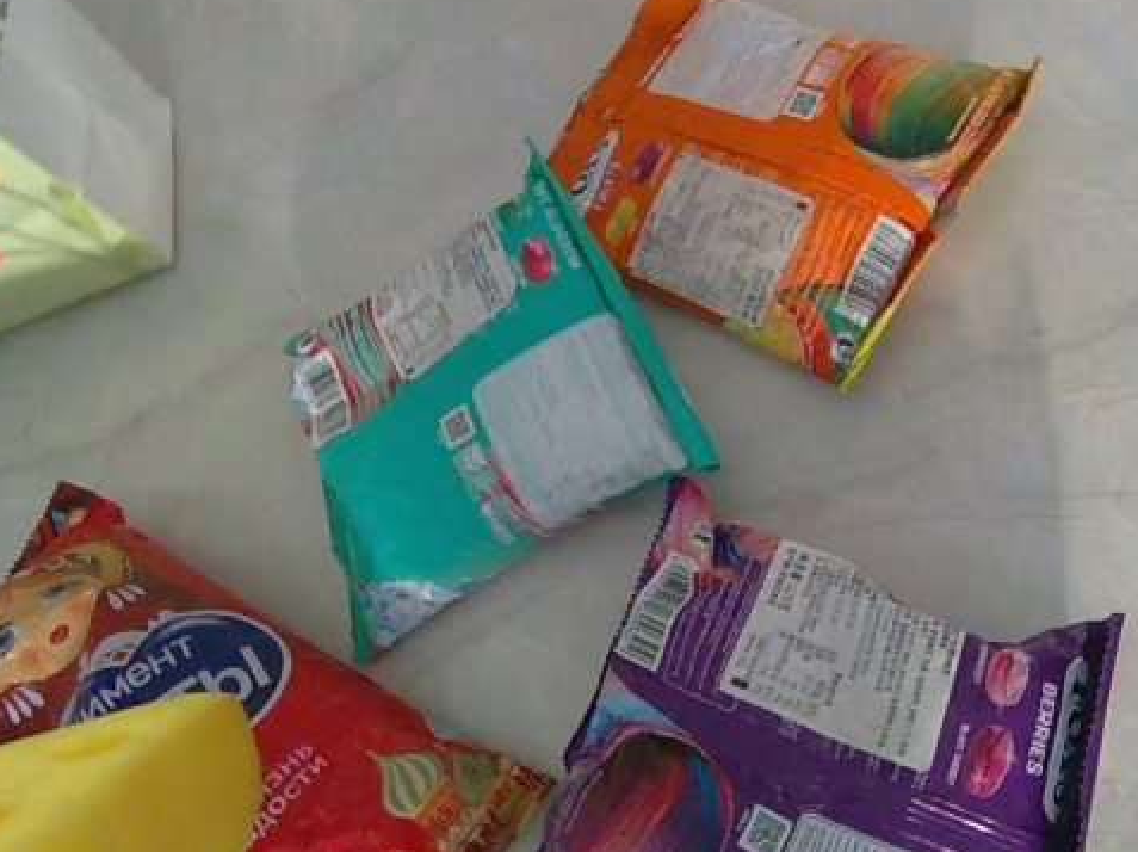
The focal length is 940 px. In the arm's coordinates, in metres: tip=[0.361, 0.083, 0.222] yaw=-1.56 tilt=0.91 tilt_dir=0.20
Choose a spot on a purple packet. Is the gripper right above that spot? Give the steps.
Purple packet: at (869, 745)
Where the gripper would land: (858, 784)
Gap right in the picture ≈ 0.003 m
Gap up in the picture ≈ 0.009 m
Picture right, in the arm's axes = (cos(yaw), sin(yaw)) = (cos(-1.56), sin(-1.56)) = (0.011, -1.000)
Picture up, in the arm's axes = (-sin(yaw), cos(yaw)) = (1.000, 0.011)
Move = gap right × picture right + gap up × picture up = 0.003 × (0.011, -1.000) + 0.009 × (1.000, 0.011) = (0.009, -0.003) m
Target = tip + move = (0.361, 0.083) + (0.009, -0.003) = (0.370, 0.080) m
Distance to move = √(0.009² + (-0.003)²) = 0.009 m
Lined up (within 0.02 m)? 0.009 < 0.02, so yes
